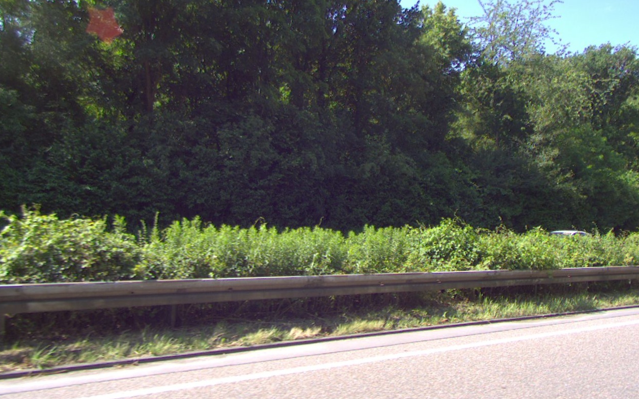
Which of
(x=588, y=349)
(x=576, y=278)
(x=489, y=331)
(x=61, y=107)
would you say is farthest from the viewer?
(x=61, y=107)

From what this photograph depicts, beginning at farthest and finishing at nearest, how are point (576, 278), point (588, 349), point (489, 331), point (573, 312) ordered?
point (576, 278), point (573, 312), point (489, 331), point (588, 349)

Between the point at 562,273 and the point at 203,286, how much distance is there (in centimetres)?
823

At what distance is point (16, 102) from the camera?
2282 cm

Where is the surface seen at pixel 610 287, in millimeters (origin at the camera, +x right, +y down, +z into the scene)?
(6974, 2059, 12517)

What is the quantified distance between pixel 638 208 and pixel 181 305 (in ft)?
171

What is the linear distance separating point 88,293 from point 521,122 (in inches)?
1686

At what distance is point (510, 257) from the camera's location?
10166 mm

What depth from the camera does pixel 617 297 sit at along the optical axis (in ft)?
37.9

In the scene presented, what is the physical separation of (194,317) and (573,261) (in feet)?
30.6

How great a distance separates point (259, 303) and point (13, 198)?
16727 mm

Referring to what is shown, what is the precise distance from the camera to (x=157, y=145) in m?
23.6

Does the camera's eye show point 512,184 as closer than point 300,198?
No

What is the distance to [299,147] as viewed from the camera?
90.2 ft

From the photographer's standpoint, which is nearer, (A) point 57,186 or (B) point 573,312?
(B) point 573,312

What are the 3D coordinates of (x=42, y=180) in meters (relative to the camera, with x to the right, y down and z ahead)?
(-11.60, -0.79, 20.29)

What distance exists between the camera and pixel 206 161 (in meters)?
24.7

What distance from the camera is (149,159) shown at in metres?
23.1

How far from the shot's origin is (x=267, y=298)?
7.48 meters

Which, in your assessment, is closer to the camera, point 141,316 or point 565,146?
point 141,316

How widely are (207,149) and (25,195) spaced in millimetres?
8329

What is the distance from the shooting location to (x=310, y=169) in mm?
27542

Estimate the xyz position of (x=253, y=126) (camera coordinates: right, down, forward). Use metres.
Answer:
(-3.38, -3.55, 25.46)
